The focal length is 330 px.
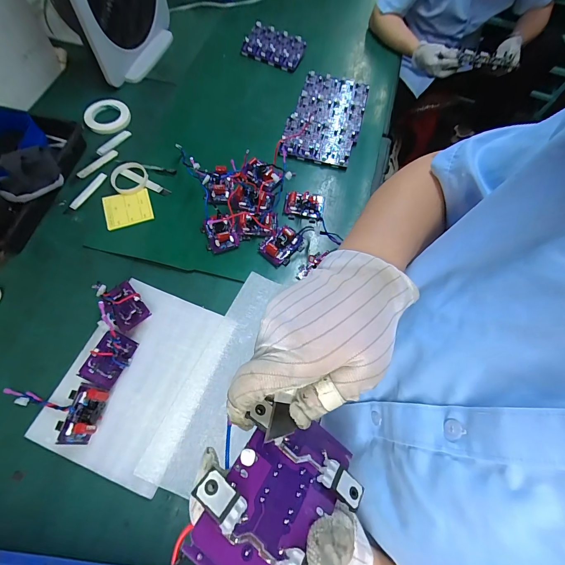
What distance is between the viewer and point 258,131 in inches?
39.87

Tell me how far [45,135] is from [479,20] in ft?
4.650

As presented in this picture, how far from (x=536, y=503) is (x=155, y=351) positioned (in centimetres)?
62.6

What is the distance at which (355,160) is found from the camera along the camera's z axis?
894mm

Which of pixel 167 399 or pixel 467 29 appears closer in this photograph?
pixel 167 399

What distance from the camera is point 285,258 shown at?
0.761 meters

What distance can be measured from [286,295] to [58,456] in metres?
0.612

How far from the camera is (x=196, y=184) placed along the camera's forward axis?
2.683 ft

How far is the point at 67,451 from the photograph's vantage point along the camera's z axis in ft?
1.889

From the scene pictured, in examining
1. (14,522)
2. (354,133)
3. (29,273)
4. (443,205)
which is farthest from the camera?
(354,133)

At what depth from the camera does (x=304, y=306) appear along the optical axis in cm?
21.2

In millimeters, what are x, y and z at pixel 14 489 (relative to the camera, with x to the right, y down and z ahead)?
(-458, 354, 556)

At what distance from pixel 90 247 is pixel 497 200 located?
0.792m

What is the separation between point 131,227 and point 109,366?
0.336 meters

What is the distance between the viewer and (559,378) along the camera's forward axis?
6.82 inches

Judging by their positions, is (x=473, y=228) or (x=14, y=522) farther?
(x=14, y=522)

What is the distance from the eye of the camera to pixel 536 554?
15.5cm

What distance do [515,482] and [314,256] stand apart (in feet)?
2.007

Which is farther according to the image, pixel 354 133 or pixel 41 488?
pixel 354 133

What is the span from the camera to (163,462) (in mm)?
569

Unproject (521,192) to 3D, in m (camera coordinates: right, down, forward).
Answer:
(0.156, -0.059, 0.212)

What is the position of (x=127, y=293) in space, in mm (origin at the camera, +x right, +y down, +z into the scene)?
(-320, 23, 672)

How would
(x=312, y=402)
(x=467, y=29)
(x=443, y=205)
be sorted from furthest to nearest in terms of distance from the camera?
(x=467, y=29) > (x=443, y=205) > (x=312, y=402)
